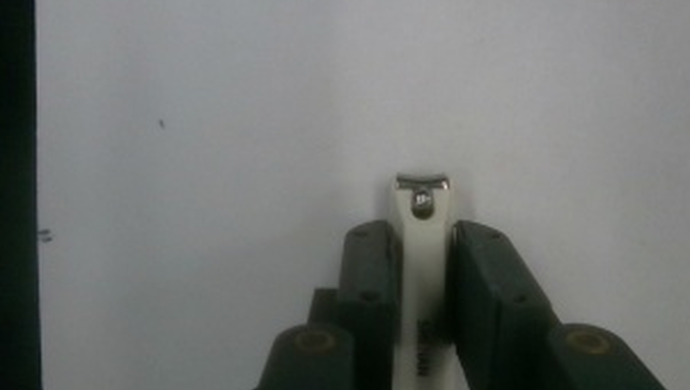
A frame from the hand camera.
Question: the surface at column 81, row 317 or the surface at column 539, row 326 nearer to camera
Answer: surface at column 539, row 326

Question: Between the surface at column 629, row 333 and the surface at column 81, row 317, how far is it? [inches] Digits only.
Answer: 4.9

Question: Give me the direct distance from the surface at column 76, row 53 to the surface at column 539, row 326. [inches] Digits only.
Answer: 4.6

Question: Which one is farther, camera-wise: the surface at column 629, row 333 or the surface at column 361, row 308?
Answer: surface at column 629, row 333

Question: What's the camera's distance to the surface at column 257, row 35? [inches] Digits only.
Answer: 4.6

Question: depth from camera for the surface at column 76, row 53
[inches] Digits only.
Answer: 4.8

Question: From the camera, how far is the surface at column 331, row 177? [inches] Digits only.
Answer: 4.5

